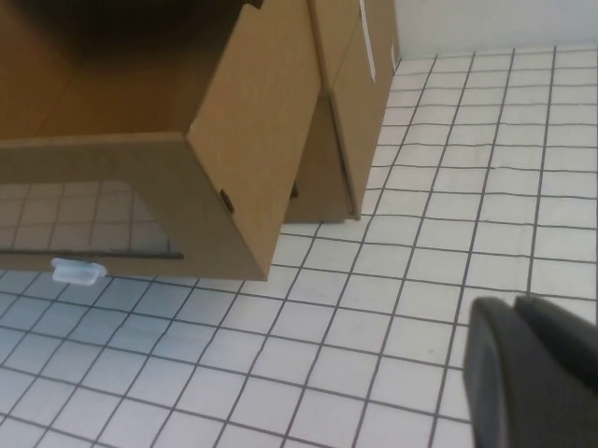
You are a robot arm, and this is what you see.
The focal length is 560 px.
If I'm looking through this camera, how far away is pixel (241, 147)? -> 299 mm
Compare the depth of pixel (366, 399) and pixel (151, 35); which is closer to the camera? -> pixel (366, 399)
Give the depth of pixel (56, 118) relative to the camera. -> 510 mm
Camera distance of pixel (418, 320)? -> 436 mm
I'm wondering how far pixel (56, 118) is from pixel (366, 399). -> 361 mm
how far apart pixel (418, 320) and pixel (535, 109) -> 305 mm
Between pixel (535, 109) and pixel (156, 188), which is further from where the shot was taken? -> pixel (535, 109)
